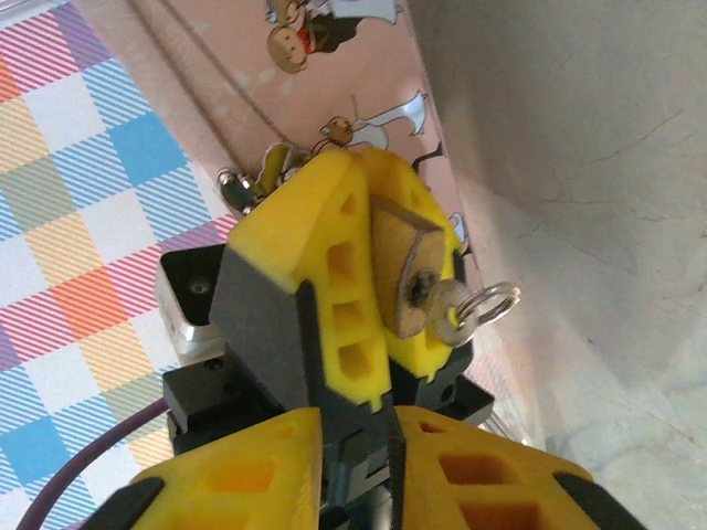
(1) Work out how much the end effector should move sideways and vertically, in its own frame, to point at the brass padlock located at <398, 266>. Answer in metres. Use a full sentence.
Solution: In the gripper's frame, pointing the fingers straight at the brass padlock located at <398, 266> calls for a shift of 0.010m to the right and 0.027m up.
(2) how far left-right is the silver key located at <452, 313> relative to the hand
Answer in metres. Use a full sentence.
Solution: The left/right displacement of the silver key located at <452, 313> relative to the tool tip is 0.025m to the right.
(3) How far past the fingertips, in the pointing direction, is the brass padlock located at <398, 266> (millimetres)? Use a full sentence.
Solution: In the gripper's forward direction, the gap from the tips to the brass padlock located at <398, 266> measures 24mm.
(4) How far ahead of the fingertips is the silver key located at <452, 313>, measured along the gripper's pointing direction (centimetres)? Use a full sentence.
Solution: In the pointing direction, the distance still to close between the jaws and the silver key located at <452, 313> is 2.5cm.
